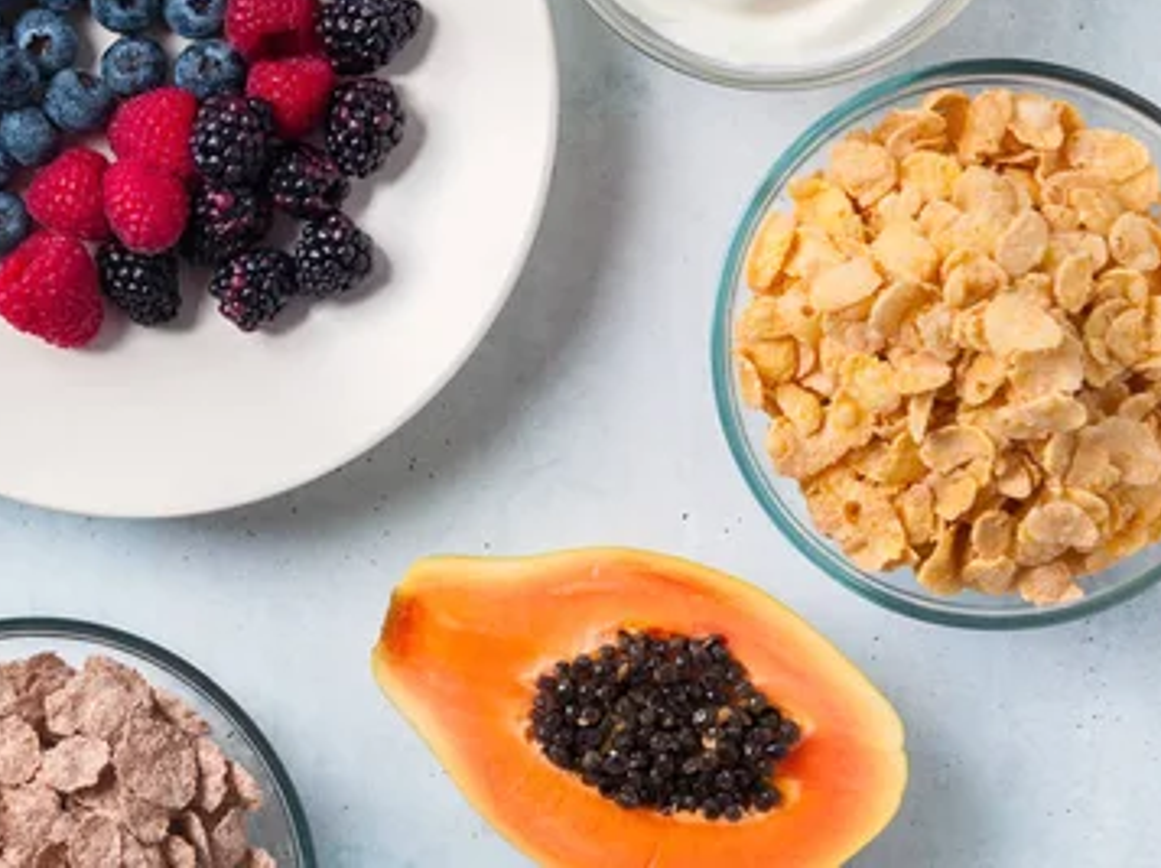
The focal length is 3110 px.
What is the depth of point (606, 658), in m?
0.735
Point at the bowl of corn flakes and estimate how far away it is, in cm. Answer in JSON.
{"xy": [974, 346], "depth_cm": 70.9}
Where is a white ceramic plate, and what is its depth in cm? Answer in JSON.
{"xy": [203, 365], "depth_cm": 78.4}
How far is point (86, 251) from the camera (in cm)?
77.3
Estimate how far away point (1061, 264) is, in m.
0.707
